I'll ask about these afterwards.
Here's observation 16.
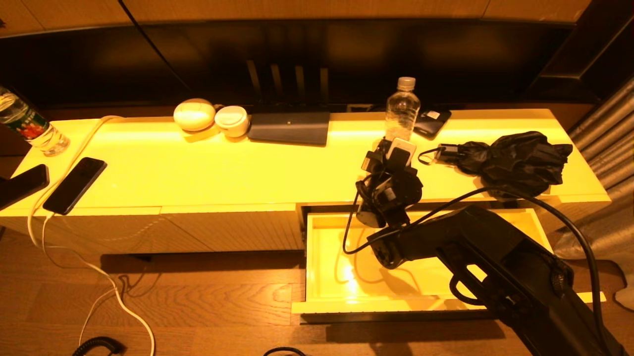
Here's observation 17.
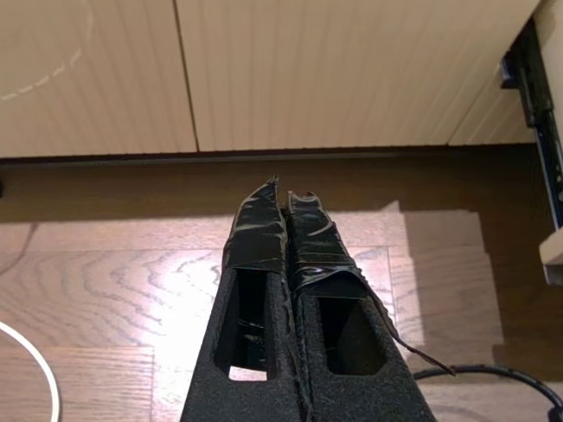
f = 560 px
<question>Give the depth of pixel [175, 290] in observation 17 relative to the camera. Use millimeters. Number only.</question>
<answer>782</answer>
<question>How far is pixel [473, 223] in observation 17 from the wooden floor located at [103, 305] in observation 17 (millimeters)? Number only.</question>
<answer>542</answer>
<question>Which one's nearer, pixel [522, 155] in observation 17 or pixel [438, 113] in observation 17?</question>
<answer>pixel [438, 113] in observation 17</answer>
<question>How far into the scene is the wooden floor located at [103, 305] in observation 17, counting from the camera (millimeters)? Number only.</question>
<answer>768</answer>
